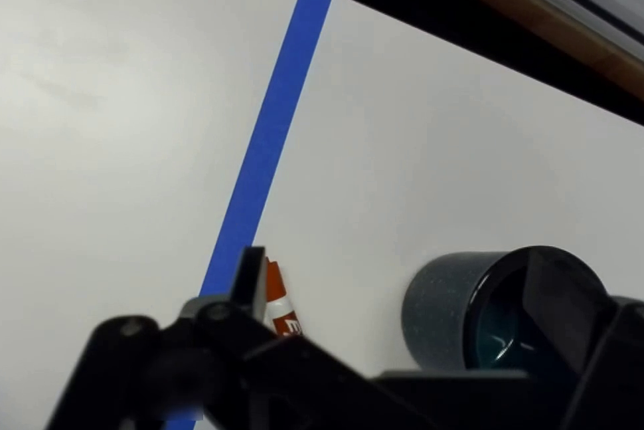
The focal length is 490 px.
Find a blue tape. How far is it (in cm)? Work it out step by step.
Location: (244, 209)
Endpoints: (251, 137), (282, 147)
Size in pixels = √((282 - 251)² + (147 - 137)²) = 33 px
Physical size ≈ 2.3 cm
Depth = focal length · physical size / size in pixels = 490 · 2.3 / 33 = 34.2 cm
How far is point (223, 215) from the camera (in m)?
0.332
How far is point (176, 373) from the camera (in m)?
0.112
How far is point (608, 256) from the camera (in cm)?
40.1
